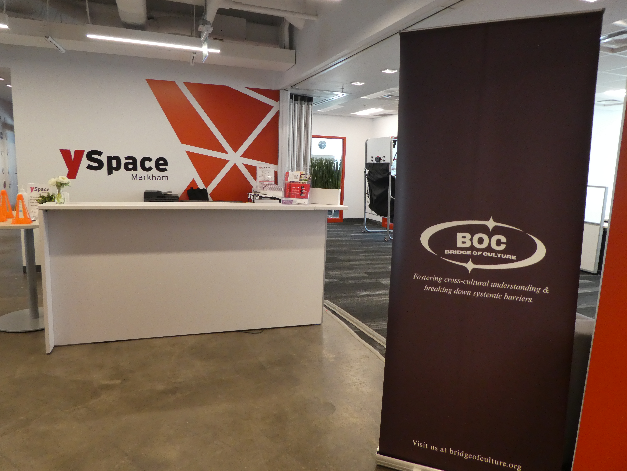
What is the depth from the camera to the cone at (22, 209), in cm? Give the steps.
Edge pixels: (21, 193), (15, 224)
Actual size parallel to the image plane: about 25.3 cm
Apparent size = sqrt((21 - 15)^2 + (224 - 193)^2) = 32 px
Focal length: about 430 px
Distance = focal length * actual size / apparent size = 430 * 25.3 / 32 = 340.0 cm
